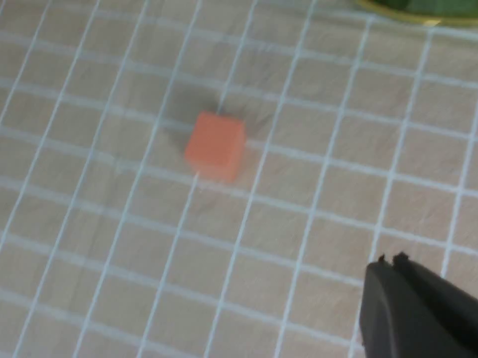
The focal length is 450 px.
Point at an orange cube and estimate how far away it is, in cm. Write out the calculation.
Location: (218, 137)
Edge pixels: (189, 140), (242, 153)
Apparent span = √((242 - 189)² + (153 - 140)²) = 55 px
True span ≈ 4.1 cm
Distance from the camera = focal length × true span / apparent span = 450 × 4.1 / 55 = 33.5 cm
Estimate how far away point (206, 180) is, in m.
0.36
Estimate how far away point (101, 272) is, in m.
0.35
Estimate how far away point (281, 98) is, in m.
0.36
